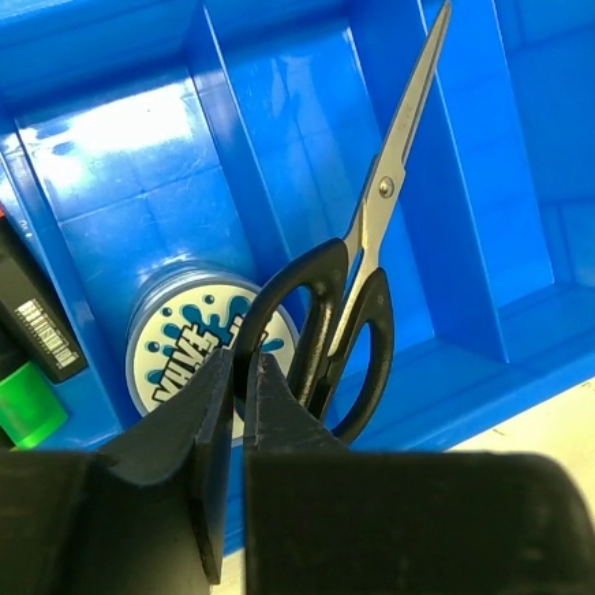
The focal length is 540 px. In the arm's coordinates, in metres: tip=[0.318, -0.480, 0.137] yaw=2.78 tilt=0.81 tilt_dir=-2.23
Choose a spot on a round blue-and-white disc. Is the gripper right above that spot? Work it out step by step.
Round blue-and-white disc: pixel (184, 341)
Going straight down, the gripper lands at: (243, 362)
Error right in the image ≈ -0.010 m
Error up in the image ≈ -0.002 m
Image right, in the arm's axes = (cos(yaw), sin(yaw)) = (cos(2.78), sin(2.78)) = (-0.935, 0.354)
Image up, in the arm's axes = (-sin(yaw), cos(yaw)) = (-0.354, -0.935)
Move = error right × image right + error up × image up = -0.010 × (-0.935, 0.354) + (-0.002) × (-0.354, -0.935) = (0.010, -0.002) m
New position = tip + move = (0.318, -0.480) + (0.010, -0.002) = (0.328, -0.482) m
Distance to move = √(0.010² + (-0.002)²) = 0.010 m
Lined up (within 0.02 m)? 0.010 < 0.02, so yes
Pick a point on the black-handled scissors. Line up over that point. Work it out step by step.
Black-handled scissors: pixel (385, 189)
Going straight down, the gripper lands at: (243, 362)
Error right in the image ≈ 0.051 m
Error up in the image ≈ 0.050 m
Image right, in the arm's axes = (cos(yaw), sin(yaw)) = (cos(2.78), sin(2.78)) = (-0.935, 0.354)
Image up, in the arm's axes = (-sin(yaw), cos(yaw)) = (-0.354, -0.935)
Move = error right × image right + error up × image up = 0.051 × (-0.935, 0.354) + 0.050 × (-0.354, -0.935) = (-0.065, -0.029) m
New position = tip + move = (0.318, -0.480) + (-0.065, -0.029) = (0.253, -0.509) m
Distance to move = √((-0.065)² + (-0.029)²) = 0.071 m
Lined up to begin with (within 0.02 m)? 0.071 ≥ 0.02, so no
